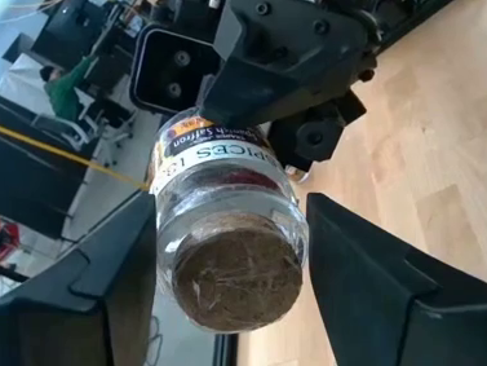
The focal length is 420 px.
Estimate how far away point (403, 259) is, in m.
0.07
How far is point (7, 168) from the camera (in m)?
4.19
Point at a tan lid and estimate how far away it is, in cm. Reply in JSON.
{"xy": [231, 267], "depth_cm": 8.9}
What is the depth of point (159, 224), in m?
0.10
